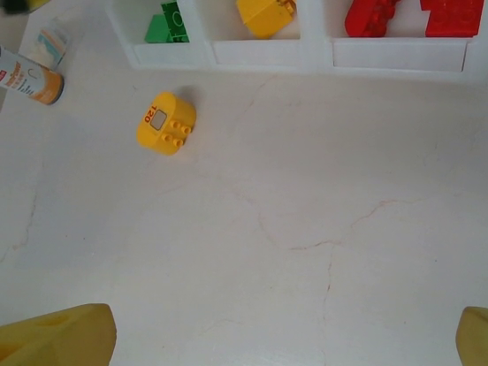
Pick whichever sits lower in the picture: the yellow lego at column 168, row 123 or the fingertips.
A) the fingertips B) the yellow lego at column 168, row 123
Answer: A
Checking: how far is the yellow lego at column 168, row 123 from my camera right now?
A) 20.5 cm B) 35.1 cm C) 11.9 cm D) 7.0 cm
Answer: B
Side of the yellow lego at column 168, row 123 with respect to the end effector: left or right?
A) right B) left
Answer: B
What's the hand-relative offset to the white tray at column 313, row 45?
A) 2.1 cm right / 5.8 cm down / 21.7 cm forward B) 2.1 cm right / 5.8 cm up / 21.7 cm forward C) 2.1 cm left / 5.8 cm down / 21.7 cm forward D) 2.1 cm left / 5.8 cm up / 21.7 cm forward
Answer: B
